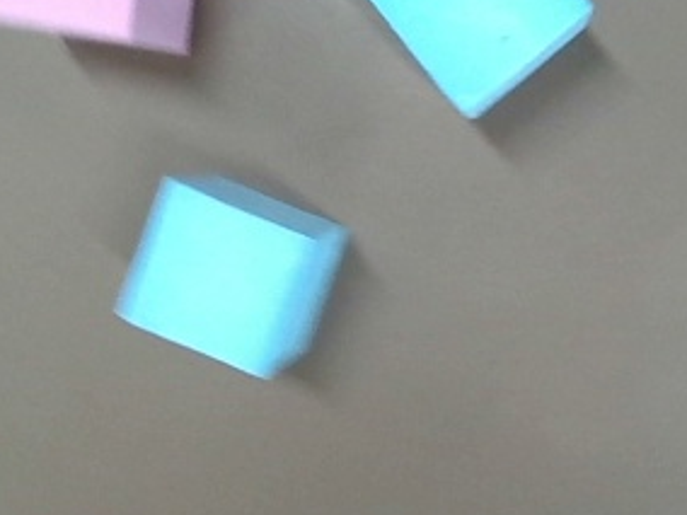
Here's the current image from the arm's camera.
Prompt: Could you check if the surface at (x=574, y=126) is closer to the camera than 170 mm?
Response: No

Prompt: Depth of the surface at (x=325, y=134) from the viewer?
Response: Estimated at 415 mm.

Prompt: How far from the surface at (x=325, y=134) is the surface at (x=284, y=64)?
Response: Roughly 35 mm.

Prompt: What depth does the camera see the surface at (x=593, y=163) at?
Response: The depth is 393 mm.

